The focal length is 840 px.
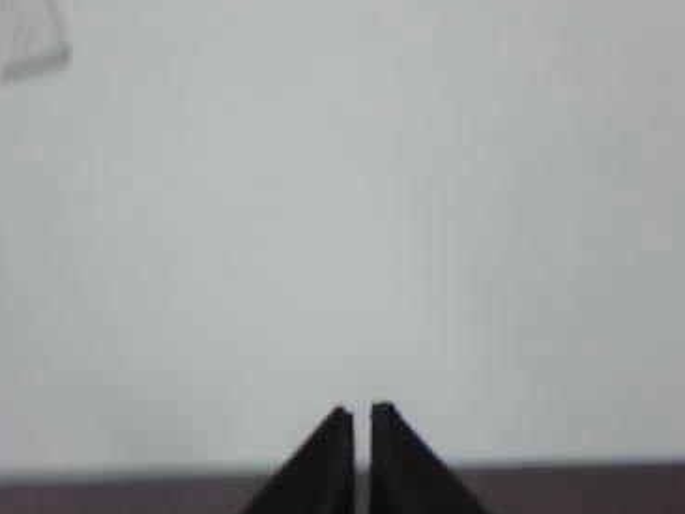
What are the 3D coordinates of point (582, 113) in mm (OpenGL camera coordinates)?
(202, 122, -704)

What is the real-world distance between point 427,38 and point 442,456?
410mm

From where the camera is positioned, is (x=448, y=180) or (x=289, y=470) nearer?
(x=289, y=470)

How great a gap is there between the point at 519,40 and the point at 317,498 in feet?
2.163

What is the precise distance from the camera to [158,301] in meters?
0.875

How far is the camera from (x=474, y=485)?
80.0cm

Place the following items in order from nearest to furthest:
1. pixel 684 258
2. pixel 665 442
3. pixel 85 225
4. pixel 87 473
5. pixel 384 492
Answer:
pixel 384 492
pixel 684 258
pixel 665 442
pixel 85 225
pixel 87 473

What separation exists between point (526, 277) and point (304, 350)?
238 millimetres

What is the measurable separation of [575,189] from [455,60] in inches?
5.99

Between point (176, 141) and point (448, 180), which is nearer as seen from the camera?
point (448, 180)

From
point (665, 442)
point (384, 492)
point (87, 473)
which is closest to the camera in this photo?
point (384, 492)

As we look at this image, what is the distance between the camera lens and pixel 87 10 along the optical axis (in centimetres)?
79.3

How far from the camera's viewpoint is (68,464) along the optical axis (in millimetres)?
953

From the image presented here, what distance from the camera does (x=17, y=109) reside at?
0.840 meters

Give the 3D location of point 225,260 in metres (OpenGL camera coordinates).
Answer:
(-0.116, -0.004, -0.842)

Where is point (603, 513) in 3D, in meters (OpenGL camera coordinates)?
(0.221, -0.217, -0.718)

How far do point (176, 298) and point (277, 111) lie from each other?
0.228m

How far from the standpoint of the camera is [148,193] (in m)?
0.837

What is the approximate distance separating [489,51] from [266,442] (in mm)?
465

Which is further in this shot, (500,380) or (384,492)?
(500,380)

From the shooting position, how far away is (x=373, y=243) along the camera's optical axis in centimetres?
79.6

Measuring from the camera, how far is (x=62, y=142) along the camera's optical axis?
0.842 m

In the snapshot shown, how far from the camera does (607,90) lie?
69.3 cm
